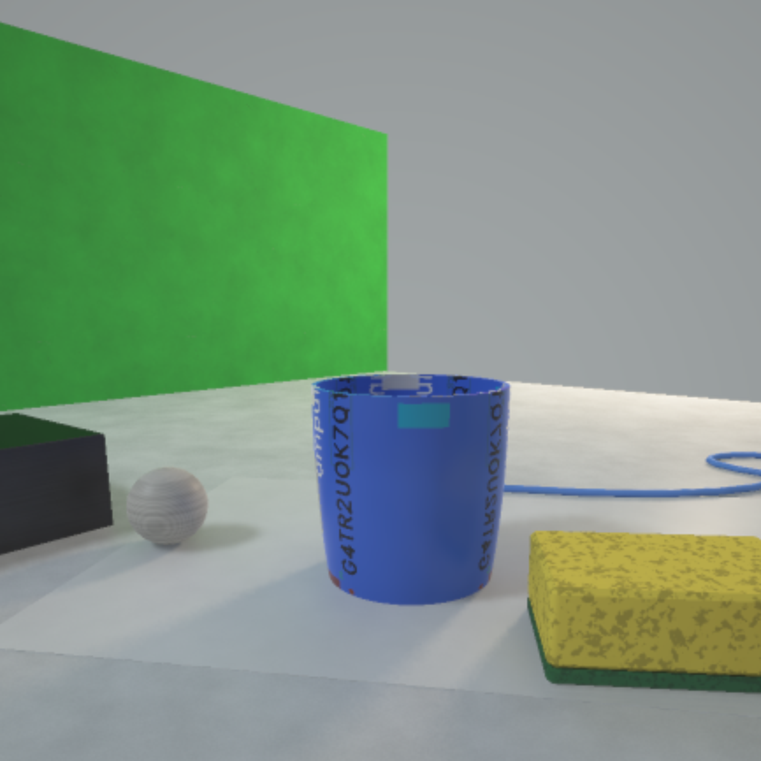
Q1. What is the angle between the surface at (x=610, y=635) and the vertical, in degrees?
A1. 0 deg

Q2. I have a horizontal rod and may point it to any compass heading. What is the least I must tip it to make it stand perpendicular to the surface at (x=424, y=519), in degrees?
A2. 4 deg

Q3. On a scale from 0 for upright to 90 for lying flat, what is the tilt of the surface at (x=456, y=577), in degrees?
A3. 7 deg

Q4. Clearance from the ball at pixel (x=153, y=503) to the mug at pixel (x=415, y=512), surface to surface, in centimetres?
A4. 7.3 cm

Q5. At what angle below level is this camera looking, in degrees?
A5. 6 deg

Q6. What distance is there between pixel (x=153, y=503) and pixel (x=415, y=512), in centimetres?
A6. 14.9 cm

